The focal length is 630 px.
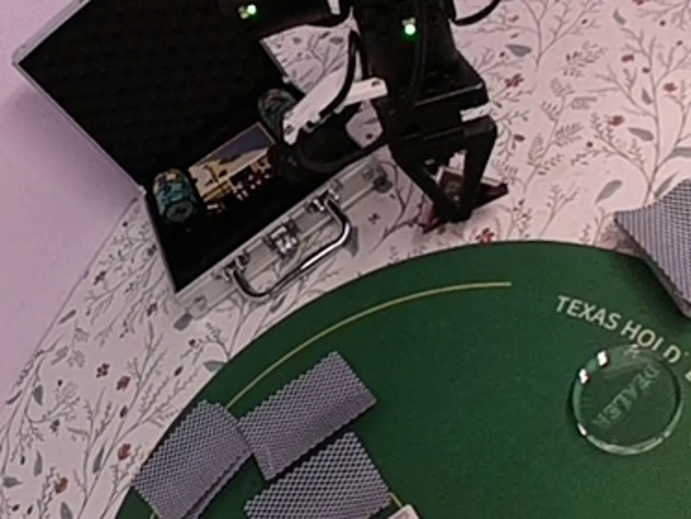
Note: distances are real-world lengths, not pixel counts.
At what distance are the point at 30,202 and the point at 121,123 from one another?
14.0cm

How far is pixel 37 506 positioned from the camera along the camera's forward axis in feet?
1.528

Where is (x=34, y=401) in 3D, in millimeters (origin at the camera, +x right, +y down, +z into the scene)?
(-311, 141, 568)

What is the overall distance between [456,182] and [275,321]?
6.79 inches

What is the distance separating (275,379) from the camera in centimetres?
43.9

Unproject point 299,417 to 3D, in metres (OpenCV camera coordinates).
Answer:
(-0.029, 0.103, 0.403)

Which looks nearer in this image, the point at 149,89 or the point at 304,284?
the point at 304,284

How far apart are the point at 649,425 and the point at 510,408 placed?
0.265 feet

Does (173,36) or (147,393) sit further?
(173,36)

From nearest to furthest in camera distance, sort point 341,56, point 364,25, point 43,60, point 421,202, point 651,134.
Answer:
point 364,25, point 651,134, point 421,202, point 43,60, point 341,56

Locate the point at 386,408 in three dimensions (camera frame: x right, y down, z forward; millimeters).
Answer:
(26, 91, 382)

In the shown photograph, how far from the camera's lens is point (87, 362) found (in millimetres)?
565

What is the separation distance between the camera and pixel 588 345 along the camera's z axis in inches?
13.55

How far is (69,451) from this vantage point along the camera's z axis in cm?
49.3

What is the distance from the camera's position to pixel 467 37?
0.614m

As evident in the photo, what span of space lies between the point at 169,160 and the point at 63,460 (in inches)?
13.01

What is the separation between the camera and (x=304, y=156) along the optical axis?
0.399 meters

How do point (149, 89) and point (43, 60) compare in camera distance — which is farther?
point (149, 89)

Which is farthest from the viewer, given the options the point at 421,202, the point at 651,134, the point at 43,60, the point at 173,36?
the point at 173,36

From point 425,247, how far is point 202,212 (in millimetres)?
241

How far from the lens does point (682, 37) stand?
471 millimetres

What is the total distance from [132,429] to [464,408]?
0.899 ft

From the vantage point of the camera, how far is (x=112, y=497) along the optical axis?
1.434ft
